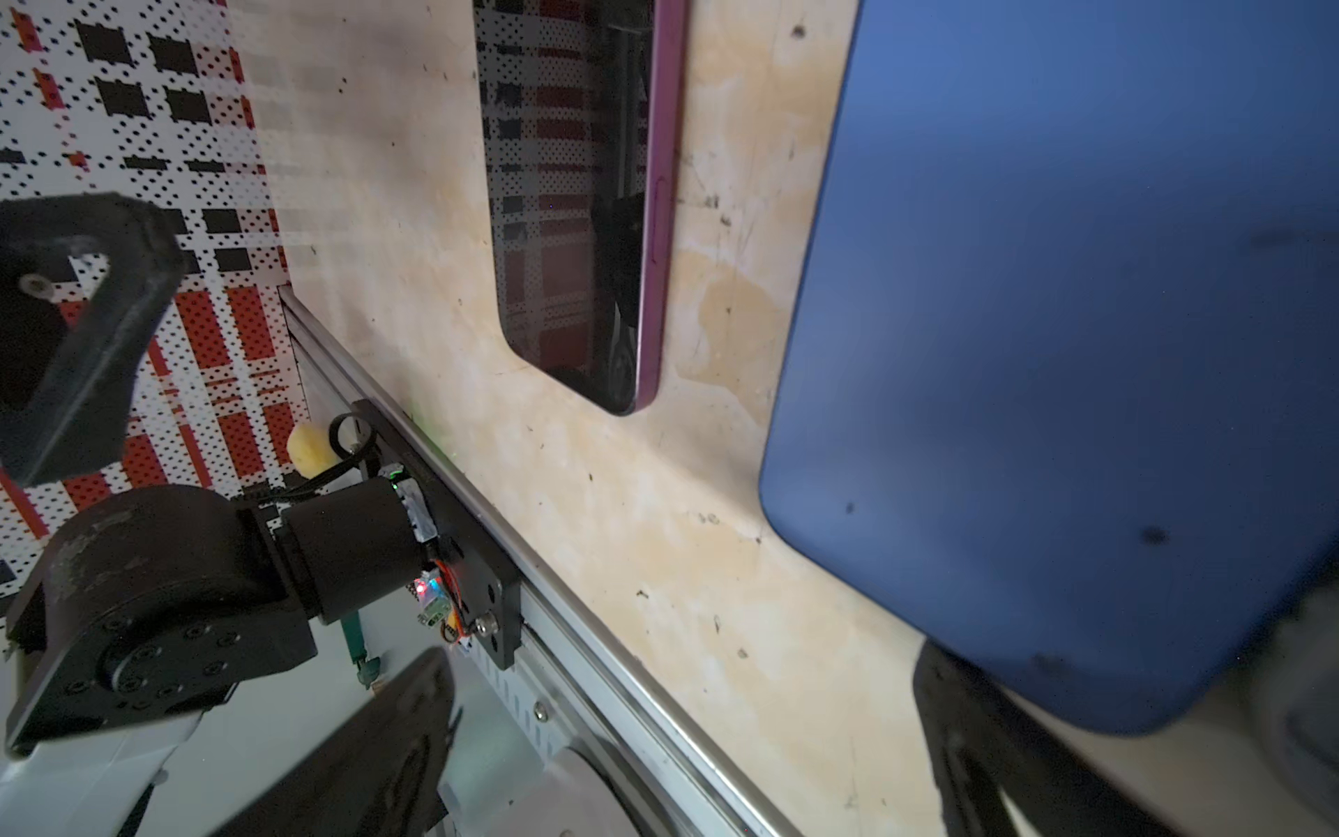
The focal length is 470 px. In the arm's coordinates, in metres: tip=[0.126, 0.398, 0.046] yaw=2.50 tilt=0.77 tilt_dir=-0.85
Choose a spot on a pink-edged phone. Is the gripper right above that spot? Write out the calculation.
Pink-edged phone: pixel (579, 62)
Where the gripper would land: (770, 586)
Error right in the picture ≈ -0.050 m
Error up in the picture ≈ 0.114 m
Picture right, in the arm's axes = (cos(yaw), sin(yaw)) = (cos(2.50), sin(2.50)) = (-0.801, 0.598)
Picture up, in the arm's axes = (-sin(yaw), cos(yaw)) = (-0.598, -0.801)
Move = error right * picture right + error up * picture up = -0.050 * (-0.801, 0.598) + 0.114 * (-0.598, -0.801) = (-0.028, -0.121) m
Target = tip + move = (0.126, 0.398) + (-0.028, -0.121) = (0.098, 0.277) m
Length of the move = sqrt((-0.028)^2 + (-0.121)^2) = 0.124 m
Lined up (within 0.02 m)? 0.124 >= 0.02, so no
